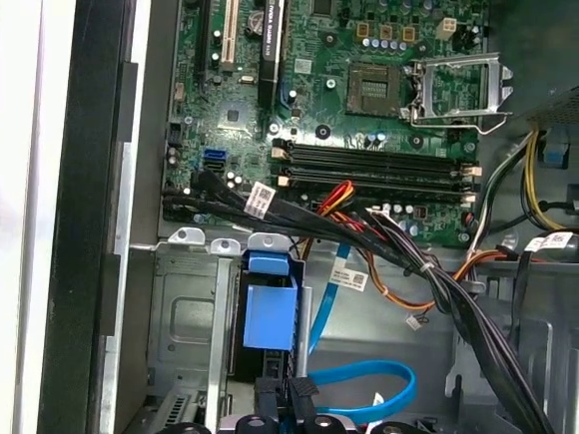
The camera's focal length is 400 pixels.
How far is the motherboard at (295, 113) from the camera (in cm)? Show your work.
Physical size ≈ 23.5 cm
Edge pixels: (171, 107), (475, 123)
Size in the image = √((475 − 171)² + (123 − 107)²) = 304 px
Depth = focal length × physical size ÷ size in the image = 400 × 23.5 ÷ 304 = 30.9 cm
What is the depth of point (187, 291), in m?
0.32
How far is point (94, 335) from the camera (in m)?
0.15
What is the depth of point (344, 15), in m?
0.30
